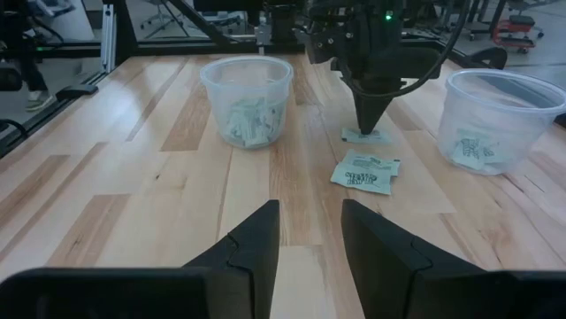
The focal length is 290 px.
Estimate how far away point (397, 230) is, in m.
0.078
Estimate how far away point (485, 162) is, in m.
0.306
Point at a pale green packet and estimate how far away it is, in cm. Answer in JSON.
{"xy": [352, 176], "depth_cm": 30.8}
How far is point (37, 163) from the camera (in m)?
0.332
